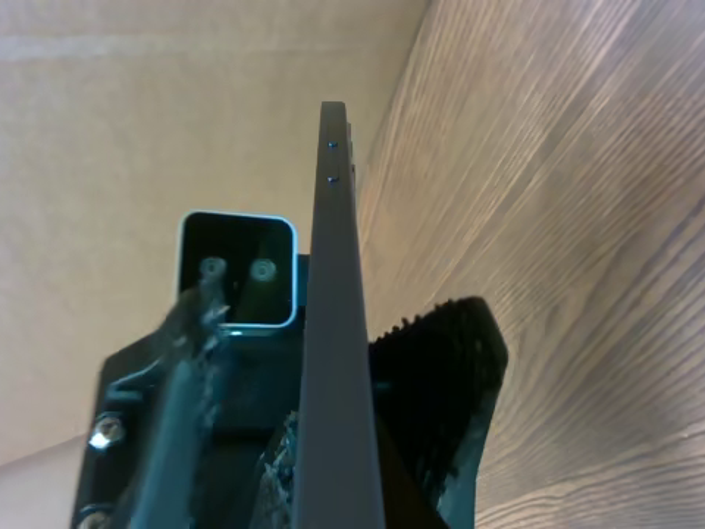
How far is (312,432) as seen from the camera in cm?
6.4

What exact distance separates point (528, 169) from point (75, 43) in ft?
1.092

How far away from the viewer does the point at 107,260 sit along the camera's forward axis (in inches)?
18.71

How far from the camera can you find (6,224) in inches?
15.11

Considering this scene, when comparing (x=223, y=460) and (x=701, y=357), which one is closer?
(x=223, y=460)

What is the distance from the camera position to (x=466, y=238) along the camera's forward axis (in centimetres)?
45.6

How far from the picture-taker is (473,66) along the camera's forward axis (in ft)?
1.284

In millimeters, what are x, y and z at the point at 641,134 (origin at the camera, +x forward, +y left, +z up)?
(300, -183, 82)

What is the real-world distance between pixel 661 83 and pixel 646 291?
0.444 ft

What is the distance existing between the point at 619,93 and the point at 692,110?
4.5 cm

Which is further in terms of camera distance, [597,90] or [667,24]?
[597,90]

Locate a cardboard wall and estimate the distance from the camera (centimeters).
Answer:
(105,119), 35.4 centimeters

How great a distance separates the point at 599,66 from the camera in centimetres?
30.9

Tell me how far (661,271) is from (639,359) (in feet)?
0.234

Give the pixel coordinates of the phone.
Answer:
[331, 294]

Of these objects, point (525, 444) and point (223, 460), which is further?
point (525, 444)

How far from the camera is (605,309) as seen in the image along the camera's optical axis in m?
0.355

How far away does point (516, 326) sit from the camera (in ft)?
1.430

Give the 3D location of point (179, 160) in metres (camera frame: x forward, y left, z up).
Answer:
(0.421, 0.154, 0.092)
